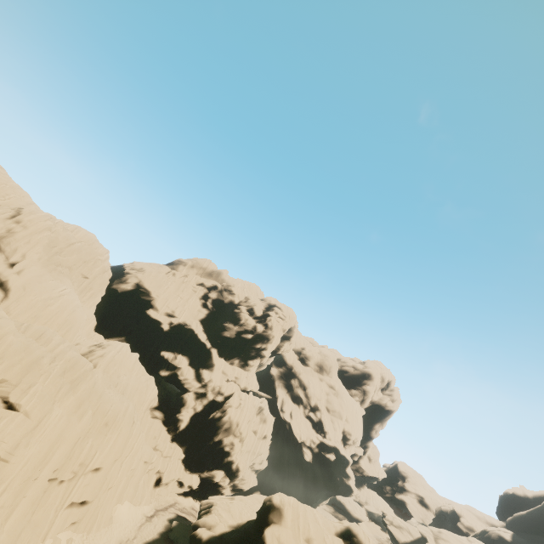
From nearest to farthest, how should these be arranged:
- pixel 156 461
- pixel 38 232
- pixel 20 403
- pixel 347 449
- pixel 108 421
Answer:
1. pixel 20 403
2. pixel 108 421
3. pixel 38 232
4. pixel 156 461
5. pixel 347 449

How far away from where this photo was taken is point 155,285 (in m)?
54.6

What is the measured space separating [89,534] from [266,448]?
3467 centimetres

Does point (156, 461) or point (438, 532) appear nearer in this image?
point (156, 461)

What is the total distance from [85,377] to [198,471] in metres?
29.7

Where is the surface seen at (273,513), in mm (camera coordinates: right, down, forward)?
(111, 21087, 23719)

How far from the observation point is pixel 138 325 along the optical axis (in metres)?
51.8

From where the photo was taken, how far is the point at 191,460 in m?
44.8

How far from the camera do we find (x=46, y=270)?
33.6 metres

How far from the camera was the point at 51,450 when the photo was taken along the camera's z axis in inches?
802

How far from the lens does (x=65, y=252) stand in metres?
39.8

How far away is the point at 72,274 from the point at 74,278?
2.26 ft

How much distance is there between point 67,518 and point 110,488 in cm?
565

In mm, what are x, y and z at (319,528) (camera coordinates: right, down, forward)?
(4192, 22774, 24172)

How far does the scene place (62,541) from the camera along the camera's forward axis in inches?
896

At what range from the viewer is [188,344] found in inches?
2085

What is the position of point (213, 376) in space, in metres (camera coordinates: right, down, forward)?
(-10.50, 18.94, 49.06)

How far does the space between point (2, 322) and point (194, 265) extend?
159ft

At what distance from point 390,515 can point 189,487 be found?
4190 cm

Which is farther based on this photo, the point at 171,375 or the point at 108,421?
the point at 171,375

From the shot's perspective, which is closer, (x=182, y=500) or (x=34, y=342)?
(x=34, y=342)

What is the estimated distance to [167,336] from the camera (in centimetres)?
5194

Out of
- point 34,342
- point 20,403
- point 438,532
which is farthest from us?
point 438,532
